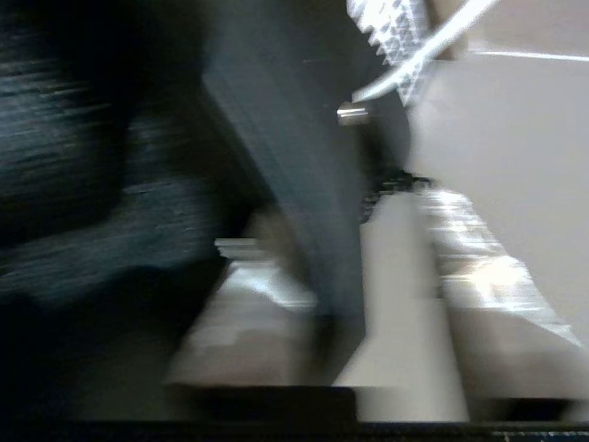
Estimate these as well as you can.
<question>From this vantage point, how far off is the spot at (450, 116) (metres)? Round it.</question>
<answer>0.36 meters</answer>
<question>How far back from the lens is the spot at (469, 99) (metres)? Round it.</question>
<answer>0.36 meters</answer>
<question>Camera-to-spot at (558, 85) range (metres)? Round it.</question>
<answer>0.32 meters</answer>
